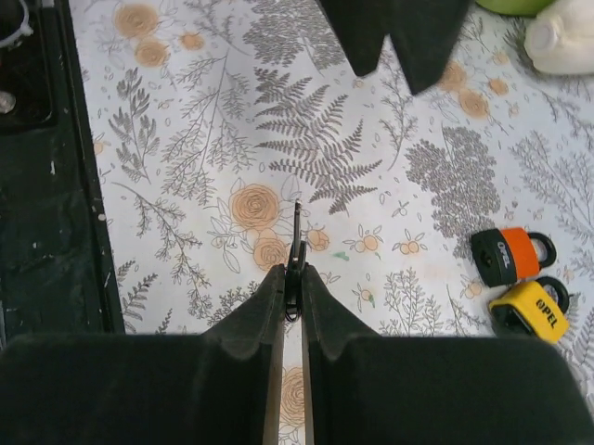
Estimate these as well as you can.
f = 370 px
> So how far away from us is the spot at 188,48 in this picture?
~33.5 centimetres.
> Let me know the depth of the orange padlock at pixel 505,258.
~28.2 centimetres.
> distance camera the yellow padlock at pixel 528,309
~26.7 centimetres.
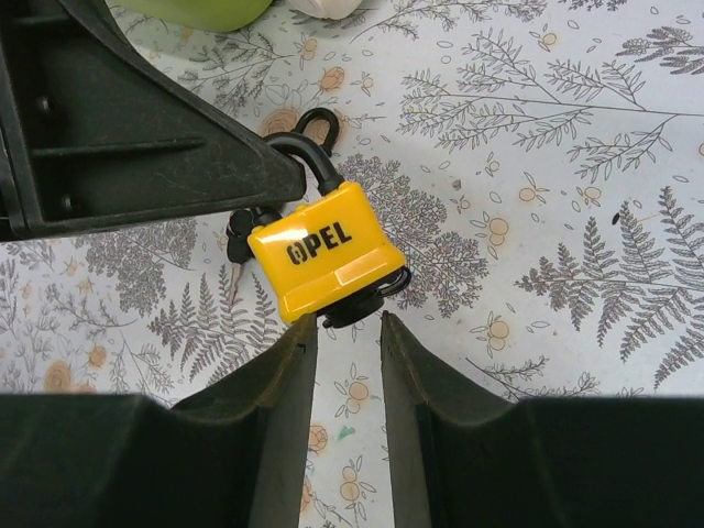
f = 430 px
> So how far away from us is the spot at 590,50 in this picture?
~24.6 centimetres.
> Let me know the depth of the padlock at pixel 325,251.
~14.9 centimetres.
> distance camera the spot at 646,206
~22.4 centimetres.
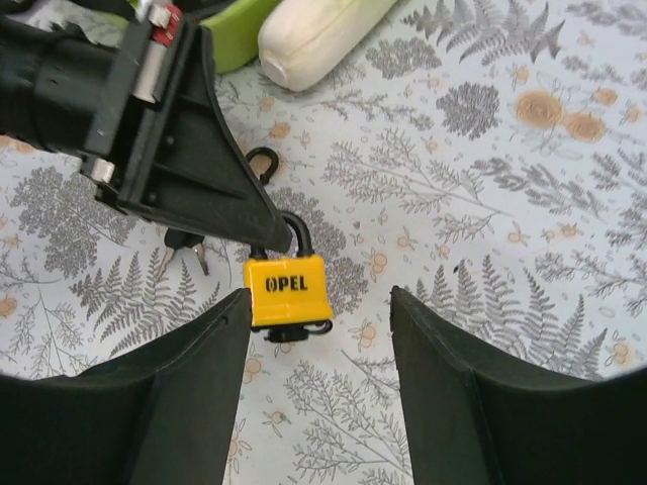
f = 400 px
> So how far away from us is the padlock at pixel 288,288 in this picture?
~21.0 centimetres.
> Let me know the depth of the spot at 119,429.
~5.5 centimetres.
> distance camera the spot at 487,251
~31.6 centimetres.
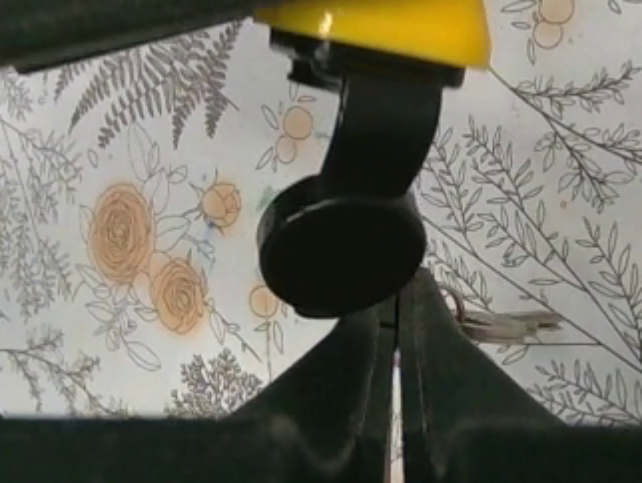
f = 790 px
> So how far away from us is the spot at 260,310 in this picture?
~27.1 centimetres.
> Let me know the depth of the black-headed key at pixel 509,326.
~21.2 centimetres.
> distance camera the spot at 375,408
~8.4 centimetres.
